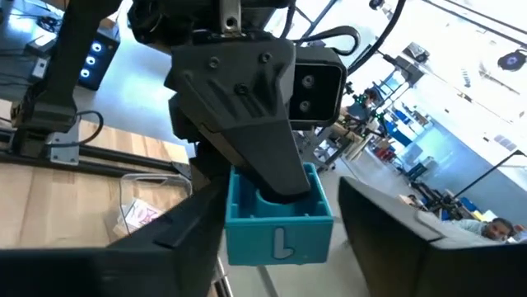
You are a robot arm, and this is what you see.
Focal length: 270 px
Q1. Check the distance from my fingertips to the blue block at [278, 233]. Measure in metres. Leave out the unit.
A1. 0.029

